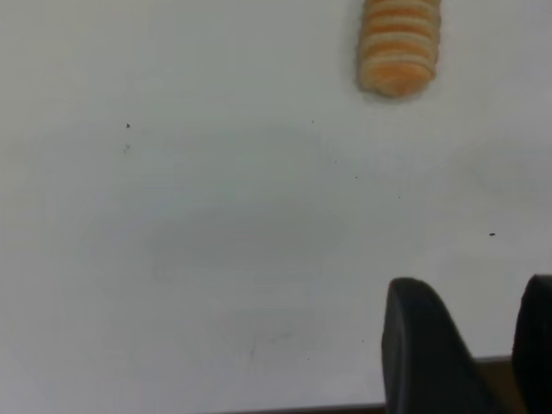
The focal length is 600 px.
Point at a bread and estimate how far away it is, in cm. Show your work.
Location: (400, 23)
Endpoints: (362, 19), (439, 28)
Apparent size = sqrt((439 - 362)^2 + (28 - 19)^2) = 78 px
Physical size ≈ 6.4 cm
Depth = focal length * physical size / apparent size = 600 * 6.4 / 78 = 49.2 cm
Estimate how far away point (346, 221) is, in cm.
46.1
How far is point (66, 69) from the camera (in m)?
0.534
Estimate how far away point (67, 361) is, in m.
0.422
